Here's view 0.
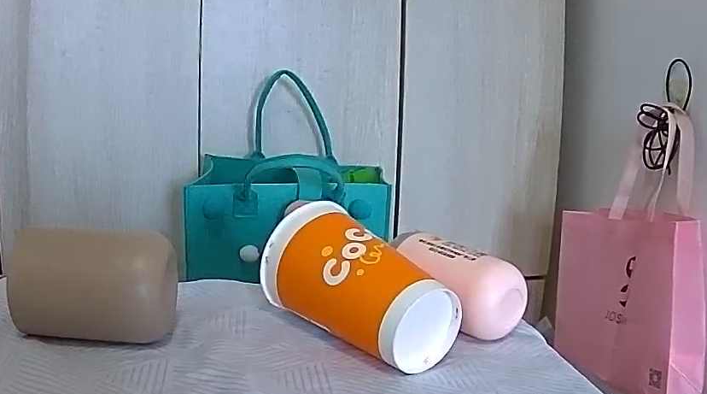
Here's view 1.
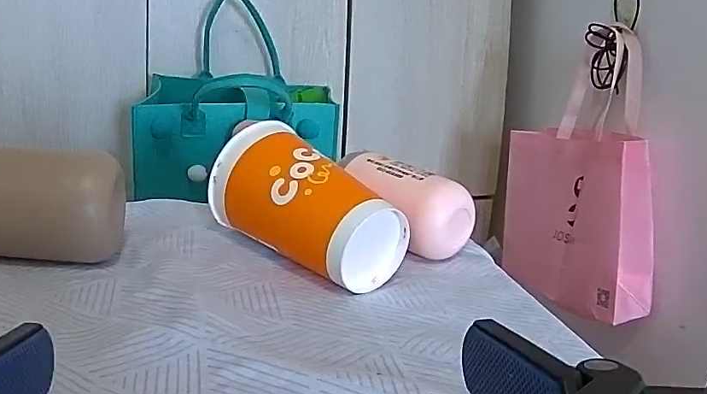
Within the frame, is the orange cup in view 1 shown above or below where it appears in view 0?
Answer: above
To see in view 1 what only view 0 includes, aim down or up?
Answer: up
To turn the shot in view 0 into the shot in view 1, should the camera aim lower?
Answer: yes
